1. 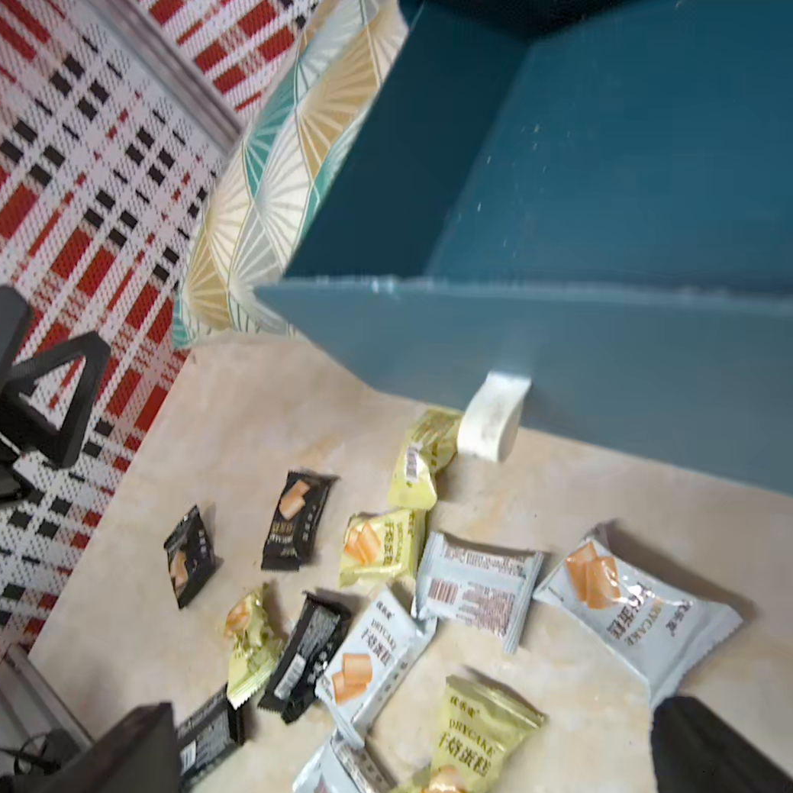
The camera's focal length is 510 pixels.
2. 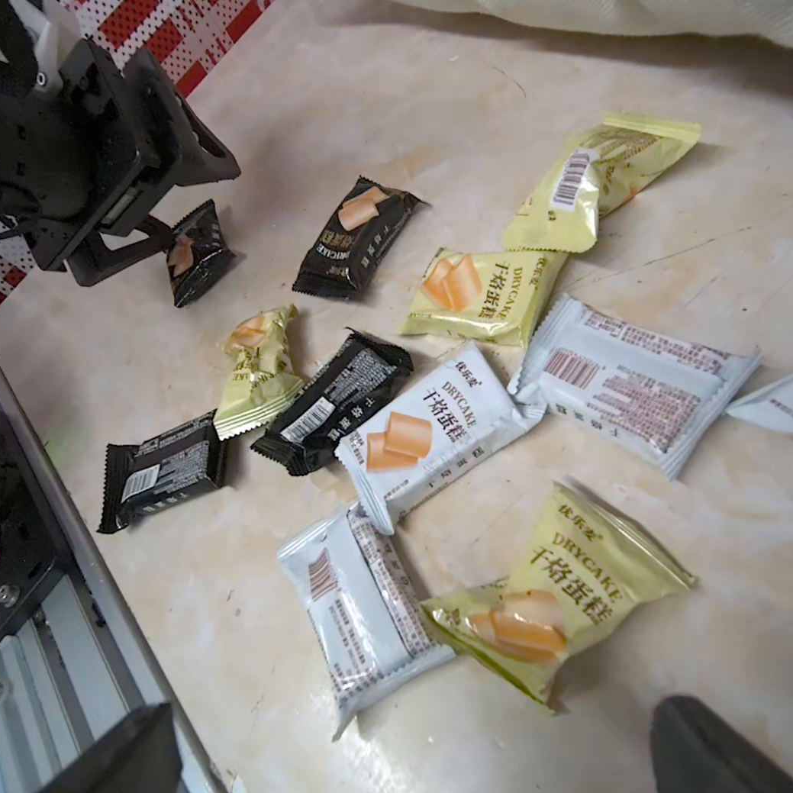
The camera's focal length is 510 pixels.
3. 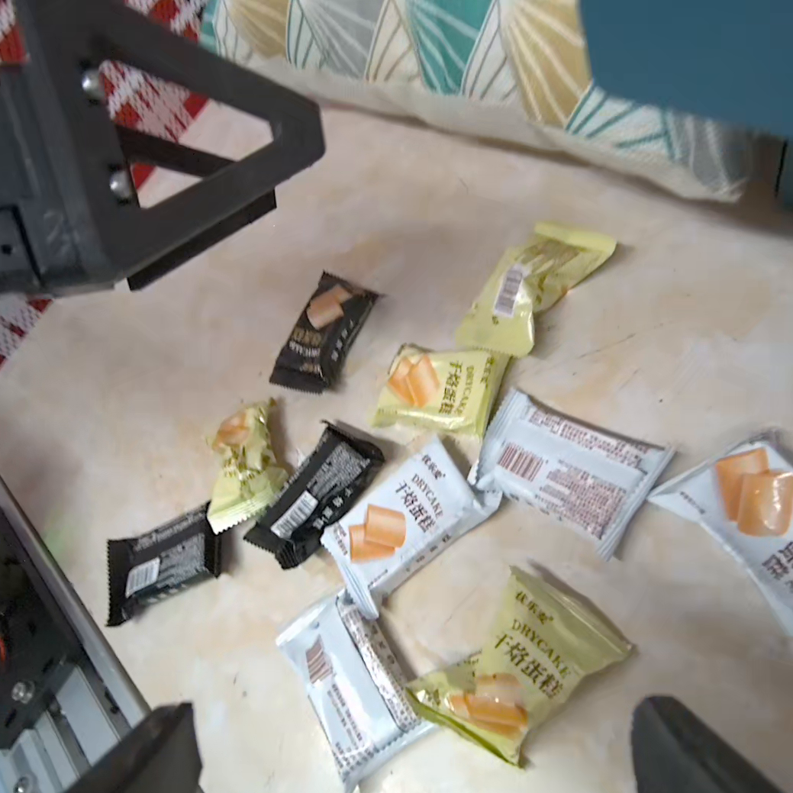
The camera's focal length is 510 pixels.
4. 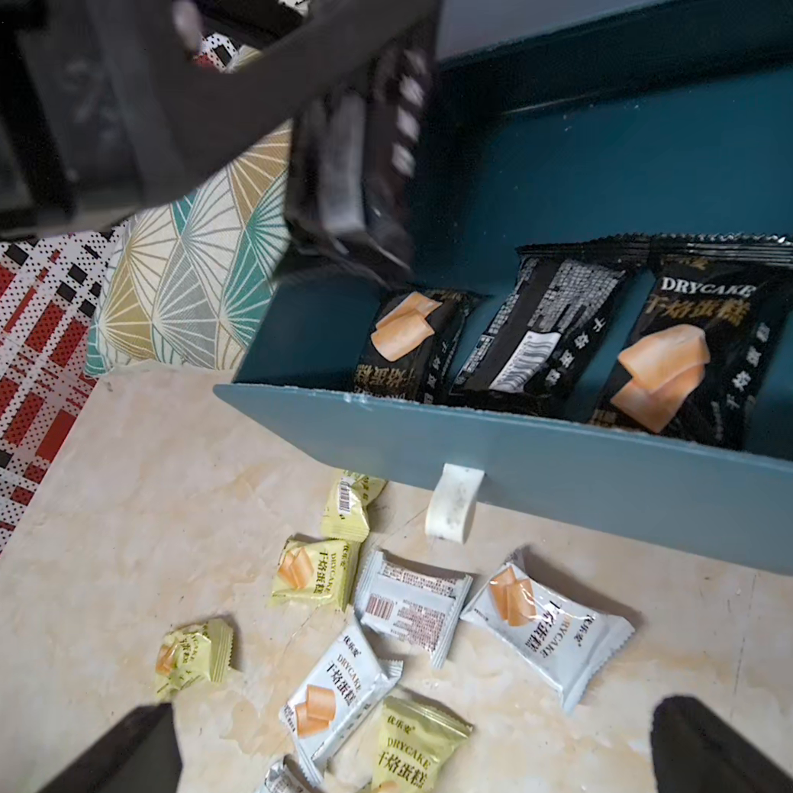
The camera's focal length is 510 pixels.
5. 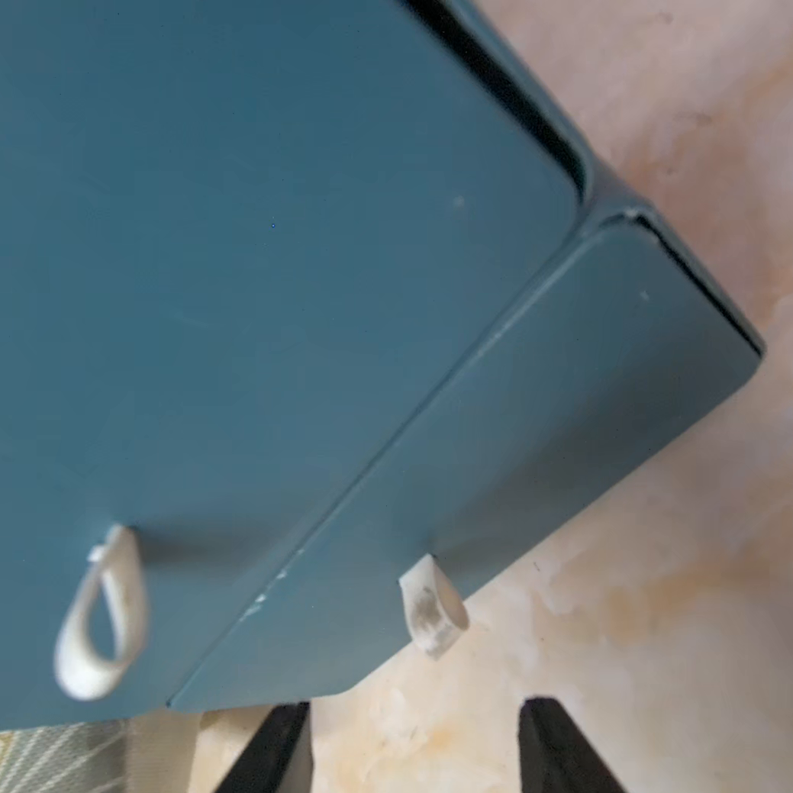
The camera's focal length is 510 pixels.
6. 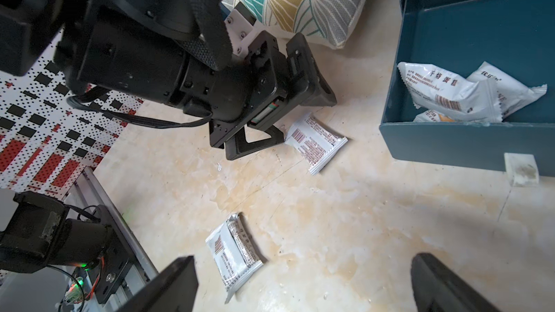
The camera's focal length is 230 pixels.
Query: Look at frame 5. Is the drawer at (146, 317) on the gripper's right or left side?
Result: For alignment with the drawer at (146, 317), the direction of travel is left.
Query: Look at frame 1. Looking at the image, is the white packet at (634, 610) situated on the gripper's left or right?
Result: To bring the tool in line with the white packet at (634, 610), nudge it right.
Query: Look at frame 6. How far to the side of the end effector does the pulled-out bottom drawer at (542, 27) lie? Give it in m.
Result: The off-center distance of the pulled-out bottom drawer at (542, 27) from the gripper centerline is 0.232 m right.
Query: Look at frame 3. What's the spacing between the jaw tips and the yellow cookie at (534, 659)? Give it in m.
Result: The yellow cookie at (534, 659) is located 0.115 m from the end effector's fingertips.
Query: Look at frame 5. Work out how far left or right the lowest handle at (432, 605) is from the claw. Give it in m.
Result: The lateral shift required before the jaws line up with the lowest handle at (432, 605) is 0.005 m right.
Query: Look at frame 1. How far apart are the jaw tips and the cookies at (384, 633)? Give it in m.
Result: From the fingertips, the distance to the cookies at (384, 633) comes to 0.243 m.
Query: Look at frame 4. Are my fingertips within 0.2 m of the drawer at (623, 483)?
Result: Yes.
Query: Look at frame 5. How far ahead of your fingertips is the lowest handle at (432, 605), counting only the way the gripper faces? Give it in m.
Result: Along the tool axis, the lowest handle at (432, 605) sits beyond the tool tip by 0.035 m.
